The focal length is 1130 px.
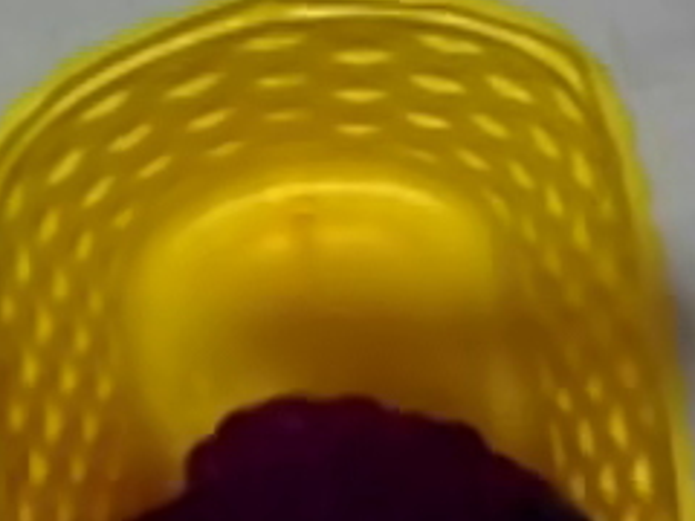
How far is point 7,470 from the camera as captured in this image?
281 millimetres

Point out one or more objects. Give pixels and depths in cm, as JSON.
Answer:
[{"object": "yellow basket", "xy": [62, 261], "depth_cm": 32.9}]

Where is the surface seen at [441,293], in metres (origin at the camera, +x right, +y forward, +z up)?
(0.031, 0.375, -0.011)

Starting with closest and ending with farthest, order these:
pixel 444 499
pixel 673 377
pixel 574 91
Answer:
1. pixel 673 377
2. pixel 574 91
3. pixel 444 499

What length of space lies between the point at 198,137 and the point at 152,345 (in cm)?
7.4

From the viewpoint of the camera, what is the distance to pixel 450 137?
35.6 cm

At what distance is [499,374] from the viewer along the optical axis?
36.7 cm

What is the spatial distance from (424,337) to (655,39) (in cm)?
13.9

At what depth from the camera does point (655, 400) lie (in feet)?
0.913

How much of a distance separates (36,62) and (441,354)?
0.597ft

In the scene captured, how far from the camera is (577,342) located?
13.04 inches

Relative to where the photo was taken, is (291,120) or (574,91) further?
(291,120)

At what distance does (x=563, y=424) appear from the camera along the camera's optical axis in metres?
0.344

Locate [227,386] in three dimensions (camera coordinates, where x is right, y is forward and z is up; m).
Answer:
(-0.040, 0.370, -0.042)

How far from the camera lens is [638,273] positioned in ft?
0.937

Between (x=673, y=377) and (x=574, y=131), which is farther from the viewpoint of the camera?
(x=574, y=131)

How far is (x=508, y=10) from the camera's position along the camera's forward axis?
29.0 cm

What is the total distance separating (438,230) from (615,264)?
89 millimetres
